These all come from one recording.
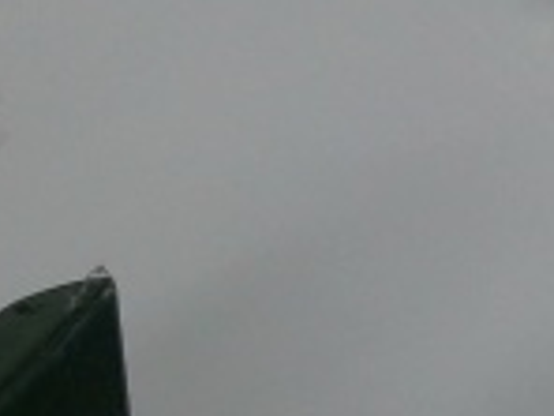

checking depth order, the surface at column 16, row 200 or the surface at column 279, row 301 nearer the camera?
surface at column 279, row 301
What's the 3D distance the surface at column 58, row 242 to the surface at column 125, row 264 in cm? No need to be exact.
2
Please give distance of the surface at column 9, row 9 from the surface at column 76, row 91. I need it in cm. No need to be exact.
6
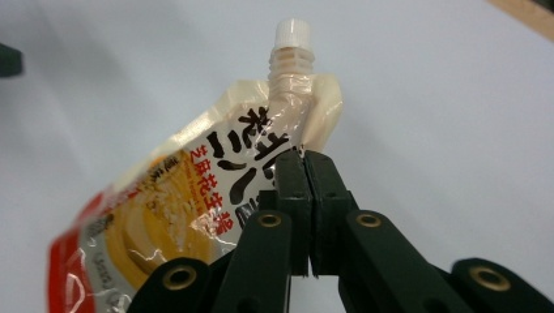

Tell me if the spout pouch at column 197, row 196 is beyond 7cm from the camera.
yes
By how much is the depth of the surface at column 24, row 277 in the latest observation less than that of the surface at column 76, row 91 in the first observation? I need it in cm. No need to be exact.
11
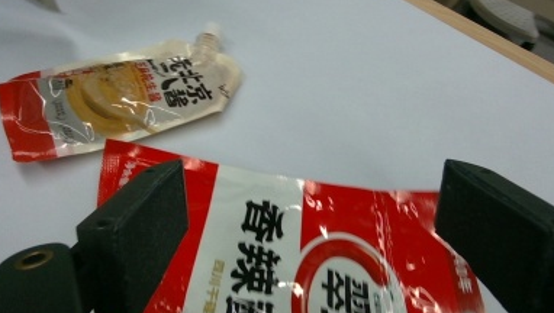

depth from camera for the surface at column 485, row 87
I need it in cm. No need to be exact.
30
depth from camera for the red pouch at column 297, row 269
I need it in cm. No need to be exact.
18
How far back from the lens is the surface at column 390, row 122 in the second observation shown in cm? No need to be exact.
21
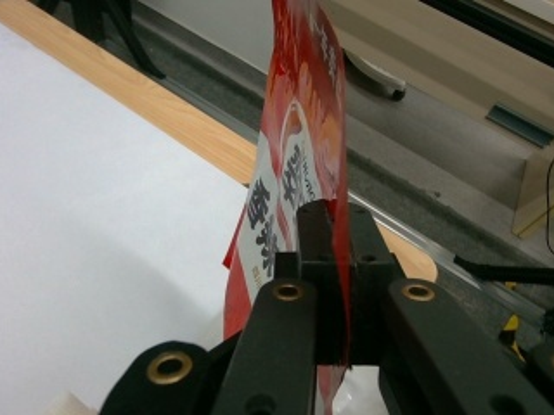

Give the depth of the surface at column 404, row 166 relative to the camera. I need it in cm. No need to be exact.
152
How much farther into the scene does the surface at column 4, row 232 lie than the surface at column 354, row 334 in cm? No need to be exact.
29
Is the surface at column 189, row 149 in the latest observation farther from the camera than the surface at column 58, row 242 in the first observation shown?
yes
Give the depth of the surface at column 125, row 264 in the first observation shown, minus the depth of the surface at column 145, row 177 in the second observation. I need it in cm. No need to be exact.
9
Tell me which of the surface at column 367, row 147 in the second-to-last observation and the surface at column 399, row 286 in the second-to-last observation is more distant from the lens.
surface at column 367, row 147 in the second-to-last observation
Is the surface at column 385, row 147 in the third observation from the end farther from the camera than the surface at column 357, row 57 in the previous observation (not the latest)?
no
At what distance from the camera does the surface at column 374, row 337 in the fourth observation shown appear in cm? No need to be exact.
8
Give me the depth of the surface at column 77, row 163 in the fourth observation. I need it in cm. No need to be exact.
44
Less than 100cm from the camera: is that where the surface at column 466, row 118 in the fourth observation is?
no
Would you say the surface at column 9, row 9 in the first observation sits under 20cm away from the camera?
no
